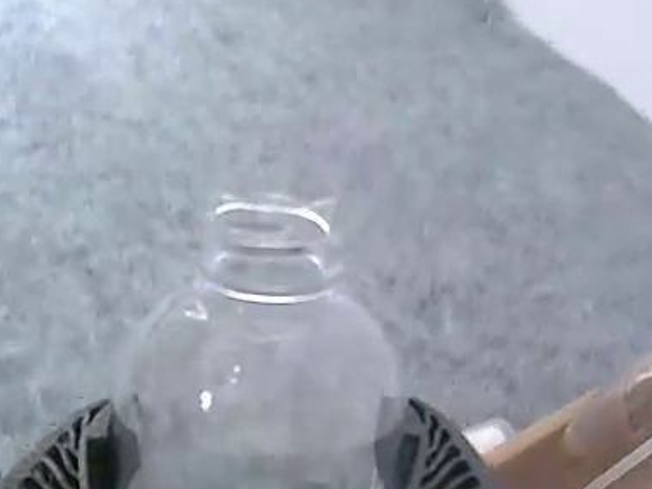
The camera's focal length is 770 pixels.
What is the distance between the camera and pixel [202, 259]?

About 0.342 m.

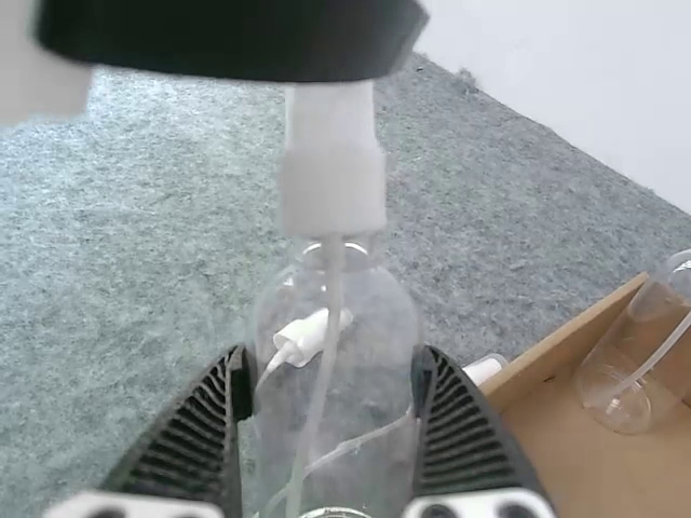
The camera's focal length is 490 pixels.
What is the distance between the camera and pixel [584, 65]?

About 0.466 m.

